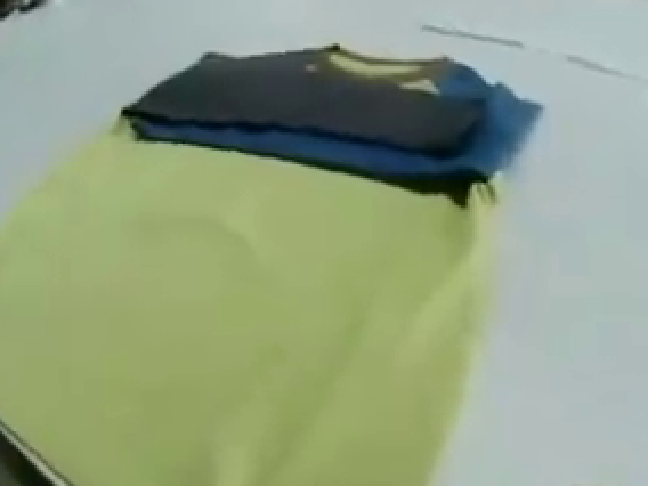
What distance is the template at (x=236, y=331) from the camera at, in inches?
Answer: 8.8 inches, roughly.
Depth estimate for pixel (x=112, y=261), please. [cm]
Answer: The depth is 27.2 centimetres.
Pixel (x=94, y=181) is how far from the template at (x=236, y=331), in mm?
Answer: They're about 204 millimetres apart.
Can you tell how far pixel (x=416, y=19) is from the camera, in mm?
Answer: Somewhere near 570 millimetres.
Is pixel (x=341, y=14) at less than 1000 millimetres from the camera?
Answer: yes
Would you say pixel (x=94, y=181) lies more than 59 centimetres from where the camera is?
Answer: no
